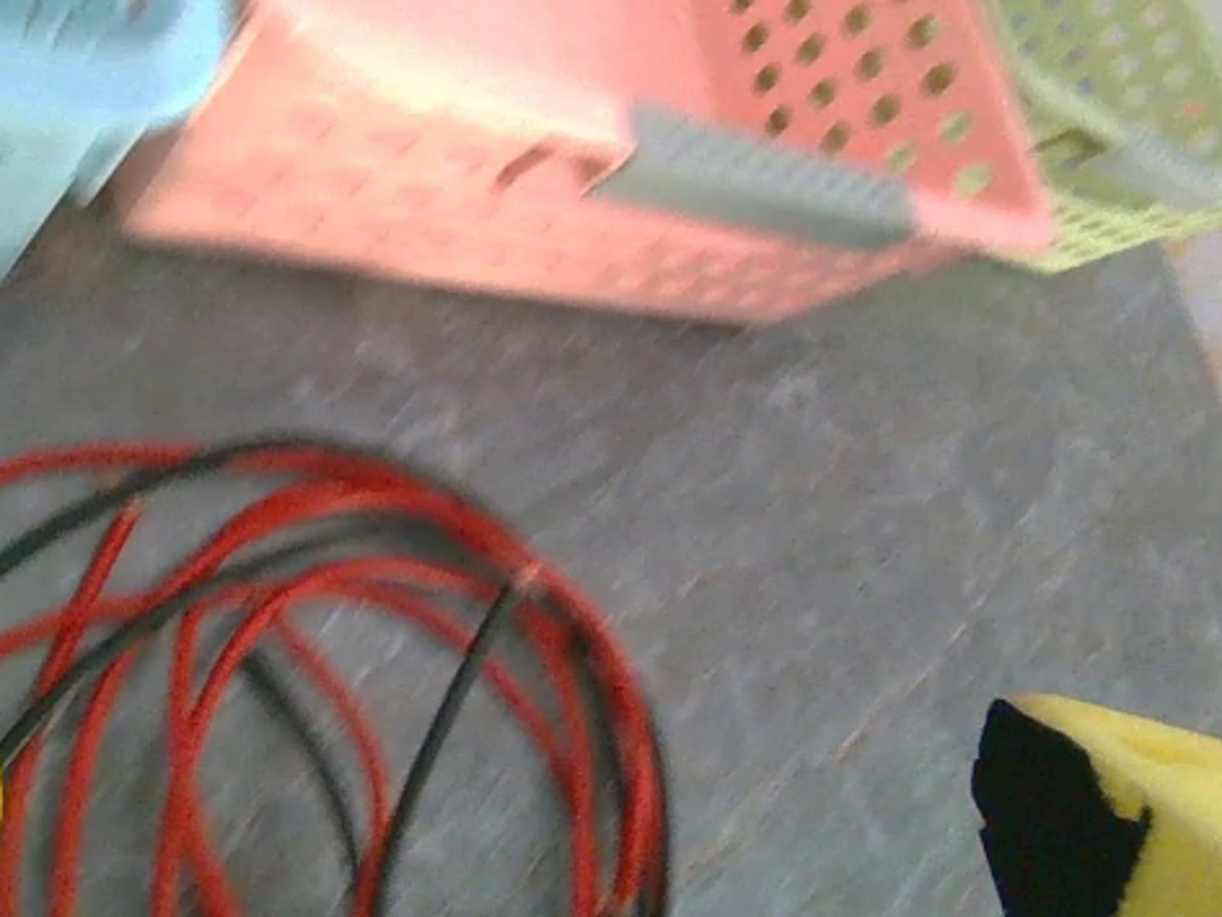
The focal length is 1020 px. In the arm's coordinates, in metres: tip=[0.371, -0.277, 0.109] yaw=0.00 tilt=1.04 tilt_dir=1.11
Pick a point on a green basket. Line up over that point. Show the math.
Green basket: at (1148, 146)
Going straight down, the gripper lands at: (131, 794)
Error right in the picture: about 0.249 m
Error up in the picture: about 0.180 m
Picture right, in the arm's axes = (cos(yaw), sin(yaw)) = (cos(0.00), sin(0.00)) = (1.000, 0.000)
Picture up, in the arm's axes = (-sin(yaw), cos(yaw)) = (0.000, 1.000)
Move = error right * picture right + error up * picture up = 0.249 * (1.000, 0.000) + 0.180 * (0.000, 1.000) = (0.249, 0.180) m
Target = tip + move = (0.371, -0.277) + (0.249, 0.180) = (0.620, -0.097) m
Distance to move = sqrt(0.249^2 + 0.180^2) = 0.307 m
Lined up before moving (within 0.02 m)? 0.307 >= 0.02, so no
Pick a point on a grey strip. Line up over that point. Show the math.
Grey strip: at (705, 172)
Going straight down, the gripper lands at: (131, 794)
Error right in the picture: about 0.053 m
Error up in the picture: about 0.092 m
Picture right, in the arm's axes = (cos(yaw), sin(yaw)) = (cos(0.00), sin(0.00)) = (1.000, 0.000)
Picture up, in the arm's axes = (-sin(yaw), cos(yaw)) = (0.000, 1.000)
Move = error right * picture right + error up * picture up = 0.053 * (1.000, 0.000) + 0.092 * (0.000, 1.000) = (0.053, 0.092) m
Target = tip + move = (0.371, -0.277) + (0.053, 0.092) = (0.424, -0.185) m
Distance to move = sqrt(0.053^2 + 0.092^2) = 0.106 m
Lined up before moving (within 0.02 m)? 0.106 >= 0.02, so no
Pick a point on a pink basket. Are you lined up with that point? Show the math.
Pink basket: at (630, 37)
Going straight down, the gripper lands at: (131, 794)
Error right in the picture: about 0.120 m
Error up in the picture: about 0.215 m
Picture right, in the arm's axes = (cos(yaw), sin(yaw)) = (cos(0.00), sin(0.00)) = (1.000, 0.000)
Picture up, in the arm's axes = (-sin(yaw), cos(yaw)) = (0.000, 1.000)
Move = error right * picture right + error up * picture up = 0.120 * (1.000, 0.000) + 0.215 * (0.000, 1.000) = (0.120, 0.215) m
Target = tip + move = (0.371, -0.277) + (0.120, 0.215) = (0.491, -0.062) m
Distance to move = sqrt(0.120^2 + 0.215^2) = 0.246 m
Lined up (within 0.02 m)? 0.246 >= 0.02, so no
